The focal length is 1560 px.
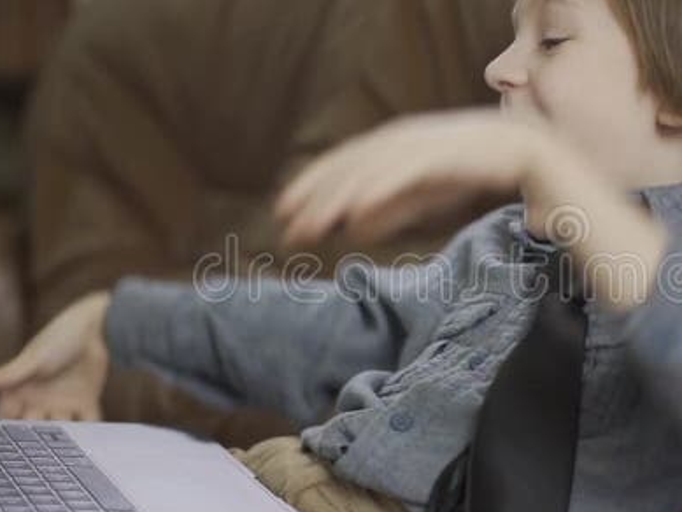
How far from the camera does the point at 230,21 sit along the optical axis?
2.08 meters

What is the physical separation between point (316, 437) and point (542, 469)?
0.72 feet

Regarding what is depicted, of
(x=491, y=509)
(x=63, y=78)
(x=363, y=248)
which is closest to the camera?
(x=491, y=509)

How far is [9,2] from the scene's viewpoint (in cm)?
354

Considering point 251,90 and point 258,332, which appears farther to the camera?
point 251,90

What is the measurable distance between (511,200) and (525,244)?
34cm

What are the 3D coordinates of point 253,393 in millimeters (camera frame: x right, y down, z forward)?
(-79, 125, 1433)

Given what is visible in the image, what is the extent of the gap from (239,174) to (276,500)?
3.19 feet

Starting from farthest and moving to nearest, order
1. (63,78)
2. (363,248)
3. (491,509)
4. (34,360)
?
(63,78), (363,248), (34,360), (491,509)

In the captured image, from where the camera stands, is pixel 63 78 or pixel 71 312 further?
pixel 63 78

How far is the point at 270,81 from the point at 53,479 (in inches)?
38.9

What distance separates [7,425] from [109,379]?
63cm

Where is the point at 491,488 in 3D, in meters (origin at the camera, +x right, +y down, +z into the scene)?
(0.10, 0.16, 1.05)

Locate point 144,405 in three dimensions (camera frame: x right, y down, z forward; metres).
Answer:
(-0.23, 0.18, 1.86)

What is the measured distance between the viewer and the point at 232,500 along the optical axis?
1.09 m

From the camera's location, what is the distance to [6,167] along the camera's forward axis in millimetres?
3937

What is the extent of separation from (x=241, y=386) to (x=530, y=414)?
43cm

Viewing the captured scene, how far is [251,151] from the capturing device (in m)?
2.02

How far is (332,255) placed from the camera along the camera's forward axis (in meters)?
1.82

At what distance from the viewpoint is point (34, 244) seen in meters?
2.09

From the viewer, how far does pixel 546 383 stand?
1071 mm

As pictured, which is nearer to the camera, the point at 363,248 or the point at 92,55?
the point at 363,248

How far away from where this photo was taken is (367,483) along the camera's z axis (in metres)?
1.13
